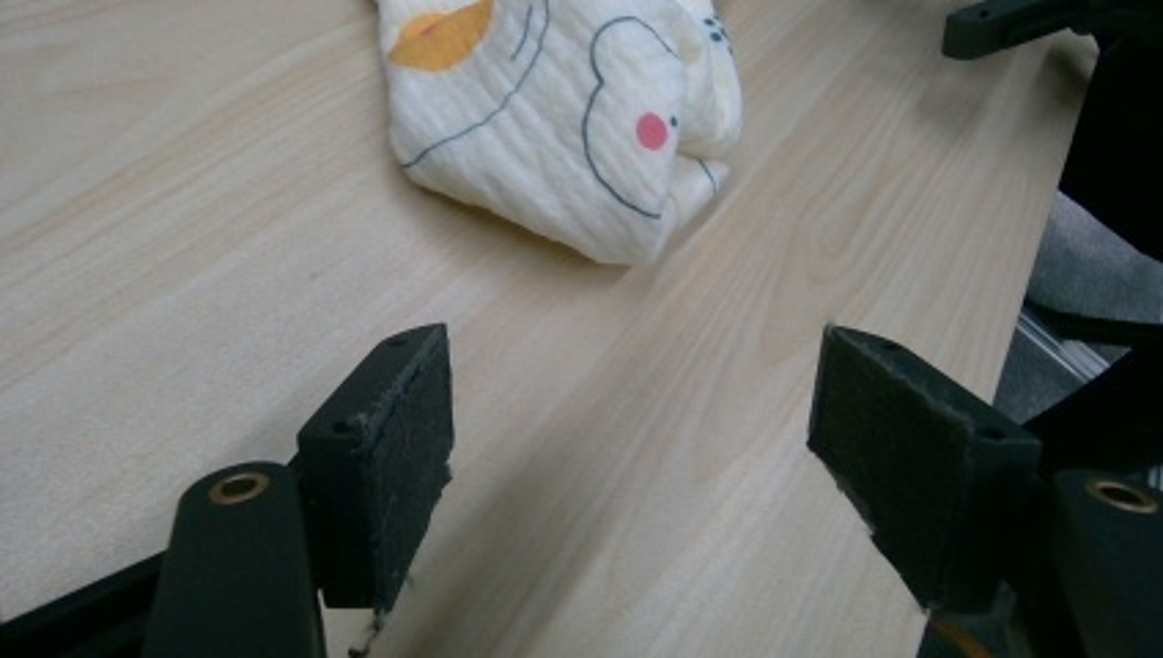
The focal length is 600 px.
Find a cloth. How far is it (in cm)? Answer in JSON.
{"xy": [566, 102], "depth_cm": 14.0}
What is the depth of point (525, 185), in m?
0.141
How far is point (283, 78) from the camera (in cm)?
16.4
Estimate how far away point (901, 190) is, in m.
0.231
